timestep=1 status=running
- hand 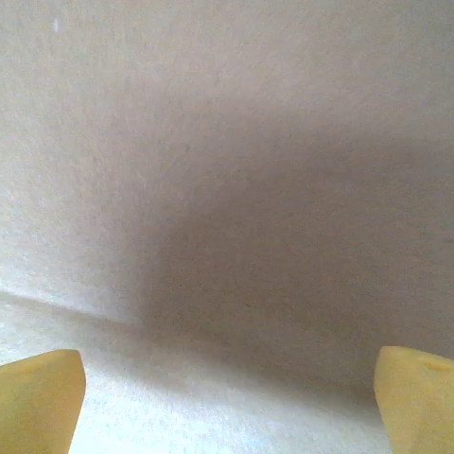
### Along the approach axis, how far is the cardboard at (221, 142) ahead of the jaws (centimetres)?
Around 5.0 cm

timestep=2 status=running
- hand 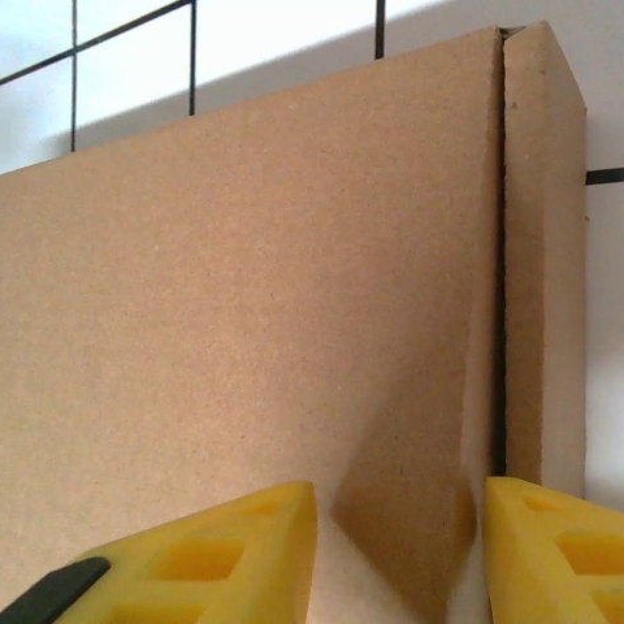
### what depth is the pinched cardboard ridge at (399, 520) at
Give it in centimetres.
Around 9.1 cm

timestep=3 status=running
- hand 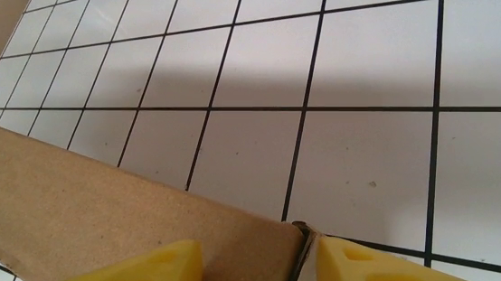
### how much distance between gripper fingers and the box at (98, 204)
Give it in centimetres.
Around 8.0 cm

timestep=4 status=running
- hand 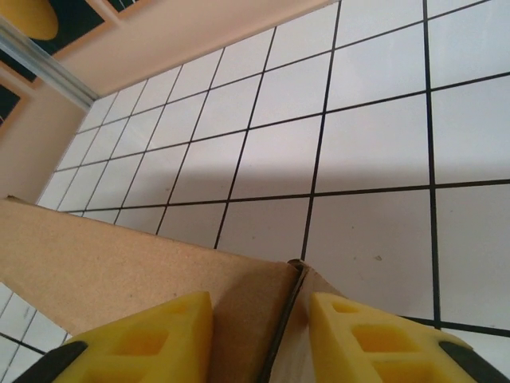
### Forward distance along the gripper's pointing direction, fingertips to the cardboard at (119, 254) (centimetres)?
Around 4.9 cm

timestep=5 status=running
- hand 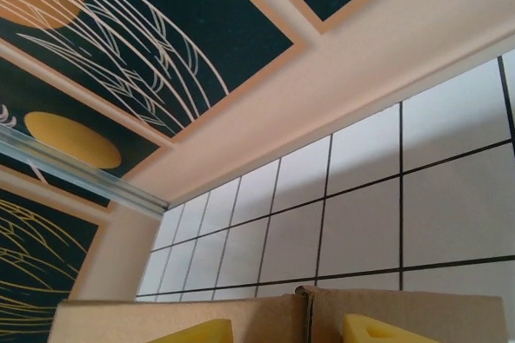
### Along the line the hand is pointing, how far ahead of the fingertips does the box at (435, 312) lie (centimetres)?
Around 3.2 cm

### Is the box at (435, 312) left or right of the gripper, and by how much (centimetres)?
5.8 cm to the right

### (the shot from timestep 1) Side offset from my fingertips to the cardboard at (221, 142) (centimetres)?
0.2 cm to the left

